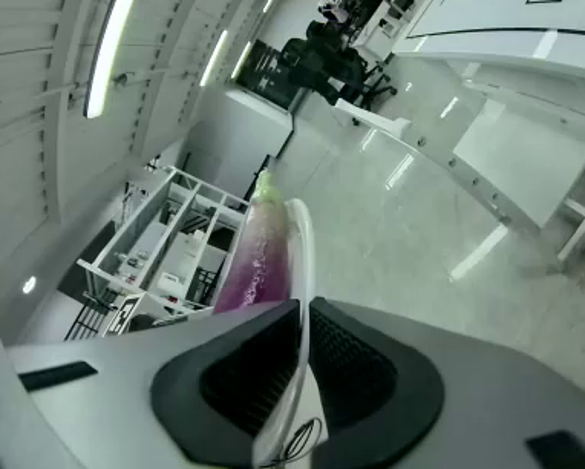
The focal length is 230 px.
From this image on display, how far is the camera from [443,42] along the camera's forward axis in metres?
0.413

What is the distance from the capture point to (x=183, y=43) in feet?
7.428

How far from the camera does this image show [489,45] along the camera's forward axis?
25.9 centimetres

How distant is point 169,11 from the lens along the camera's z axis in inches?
64.86

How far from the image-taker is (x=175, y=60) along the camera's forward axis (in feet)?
7.830

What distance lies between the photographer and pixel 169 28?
1857 millimetres

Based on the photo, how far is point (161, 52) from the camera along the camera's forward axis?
2.057 metres
